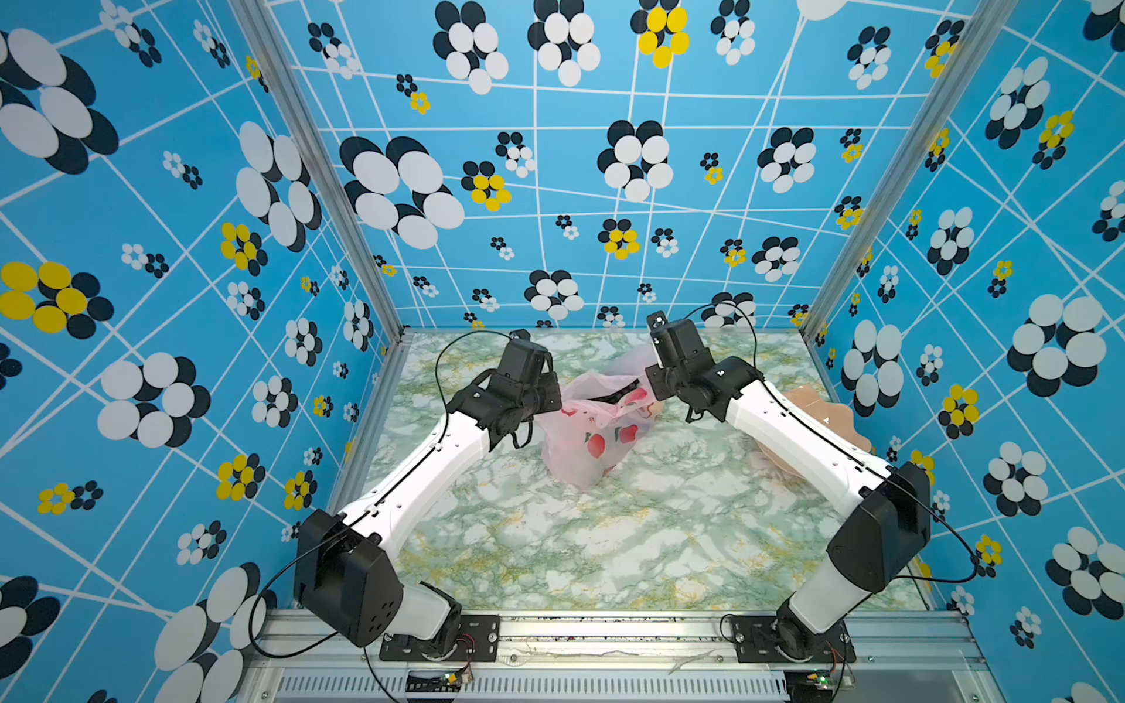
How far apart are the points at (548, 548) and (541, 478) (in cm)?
15.1
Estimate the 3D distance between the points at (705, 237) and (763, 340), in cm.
35.9
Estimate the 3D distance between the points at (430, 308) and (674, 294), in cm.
68.3
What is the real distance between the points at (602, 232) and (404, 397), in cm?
64.0
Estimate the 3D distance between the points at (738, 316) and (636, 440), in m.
0.522
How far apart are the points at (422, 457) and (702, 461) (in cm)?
67.0
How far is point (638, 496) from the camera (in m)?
0.916
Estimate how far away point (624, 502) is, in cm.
91.0
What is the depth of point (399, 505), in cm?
45.0
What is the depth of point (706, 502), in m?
0.913
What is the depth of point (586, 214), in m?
0.997
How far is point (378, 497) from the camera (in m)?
0.453
